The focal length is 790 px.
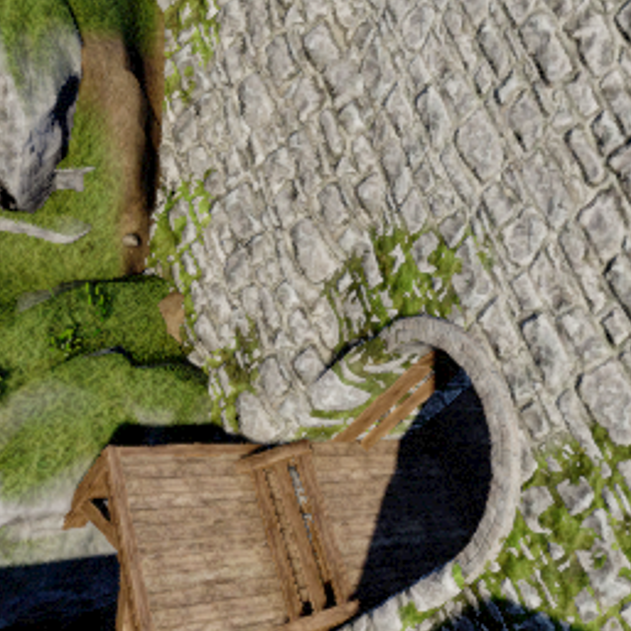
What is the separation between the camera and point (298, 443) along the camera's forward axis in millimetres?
11599

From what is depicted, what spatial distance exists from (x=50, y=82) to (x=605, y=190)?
26.4 feet

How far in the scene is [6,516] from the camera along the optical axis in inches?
447

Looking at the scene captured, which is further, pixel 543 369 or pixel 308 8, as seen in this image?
pixel 308 8

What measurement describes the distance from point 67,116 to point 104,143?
71cm

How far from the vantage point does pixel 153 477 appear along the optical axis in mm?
10774

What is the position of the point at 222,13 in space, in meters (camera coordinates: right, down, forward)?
(-1.43, -4.74, 13.37)

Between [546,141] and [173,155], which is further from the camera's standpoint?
[173,155]

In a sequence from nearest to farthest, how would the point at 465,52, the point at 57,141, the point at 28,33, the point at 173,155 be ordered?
the point at 465,52, the point at 28,33, the point at 57,141, the point at 173,155

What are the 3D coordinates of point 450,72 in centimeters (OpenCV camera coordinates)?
(168, -289, 983)

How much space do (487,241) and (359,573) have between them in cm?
503

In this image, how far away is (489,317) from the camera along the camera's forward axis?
887 centimetres

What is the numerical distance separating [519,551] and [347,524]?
11.8 ft

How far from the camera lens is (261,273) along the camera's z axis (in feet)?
40.0

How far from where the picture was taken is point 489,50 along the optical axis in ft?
30.5

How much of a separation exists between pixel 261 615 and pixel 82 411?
13.4 feet

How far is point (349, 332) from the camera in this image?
36.2ft

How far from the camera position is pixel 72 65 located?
12.2m

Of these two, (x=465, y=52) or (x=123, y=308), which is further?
(x=123, y=308)

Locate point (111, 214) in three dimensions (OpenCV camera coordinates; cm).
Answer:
(-329, -157, 1347)

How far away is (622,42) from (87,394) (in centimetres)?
859

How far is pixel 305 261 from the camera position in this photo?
11607mm

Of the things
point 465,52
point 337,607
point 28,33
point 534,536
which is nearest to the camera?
point 534,536
